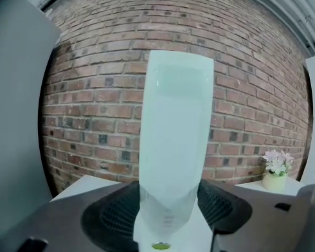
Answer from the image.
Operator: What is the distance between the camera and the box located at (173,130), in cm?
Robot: 6.8 cm.
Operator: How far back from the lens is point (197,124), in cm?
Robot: 6.7 cm.
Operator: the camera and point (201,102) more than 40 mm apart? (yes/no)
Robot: Yes.
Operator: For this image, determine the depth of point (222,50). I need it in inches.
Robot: 13.0 in.
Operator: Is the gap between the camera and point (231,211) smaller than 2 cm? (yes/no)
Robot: No.
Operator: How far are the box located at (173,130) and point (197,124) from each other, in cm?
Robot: 1.8 cm.
